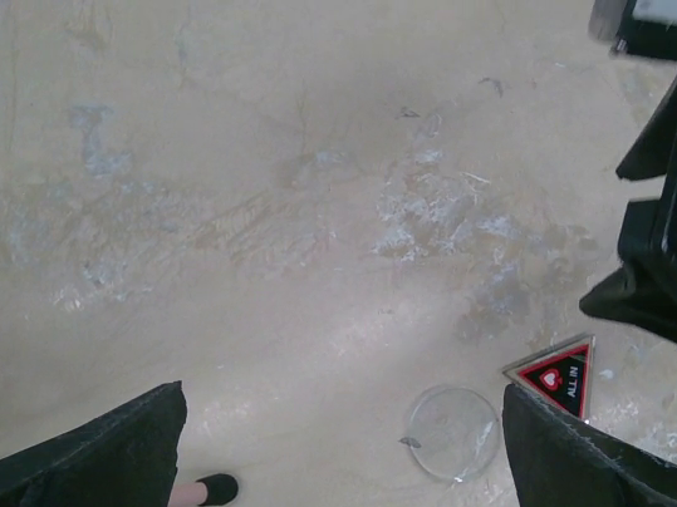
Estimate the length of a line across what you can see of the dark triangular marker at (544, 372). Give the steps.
True size ≈ 5.9 cm
Endpoints: (504, 369), (588, 376)
Apparent size = √((588 − 504)² + (376 − 369)²) = 84 px
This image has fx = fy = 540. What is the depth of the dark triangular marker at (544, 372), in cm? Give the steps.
Depth = focal length × true size ÷ apparent size = 540 × 5.9 ÷ 84 = 37.9 cm
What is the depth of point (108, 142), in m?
0.381
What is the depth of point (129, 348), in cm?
36.5
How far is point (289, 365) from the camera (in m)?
0.371
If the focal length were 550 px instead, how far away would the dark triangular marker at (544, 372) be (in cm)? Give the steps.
Depth = focal length × true size ÷ apparent size = 550 × 5.9 ÷ 84 = 38.6 cm
